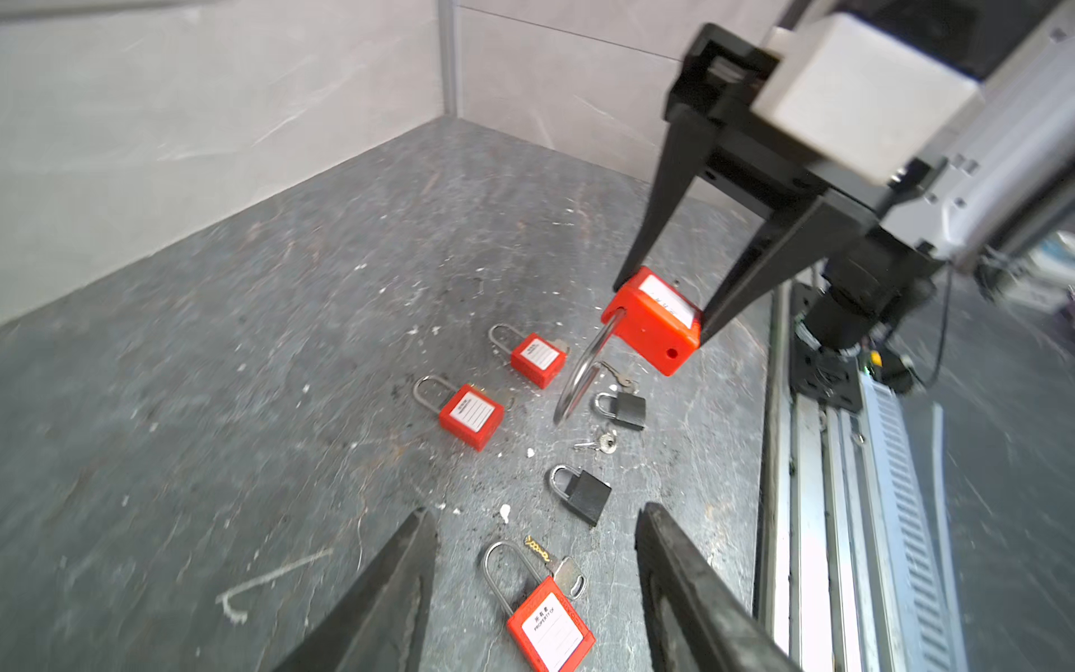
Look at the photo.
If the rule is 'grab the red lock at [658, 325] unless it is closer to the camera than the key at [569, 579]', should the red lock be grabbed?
No.
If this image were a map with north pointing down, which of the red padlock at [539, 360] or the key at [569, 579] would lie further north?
The key.
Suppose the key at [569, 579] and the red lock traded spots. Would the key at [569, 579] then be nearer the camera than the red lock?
Yes.
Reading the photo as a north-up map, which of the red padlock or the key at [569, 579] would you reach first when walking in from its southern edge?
The key.
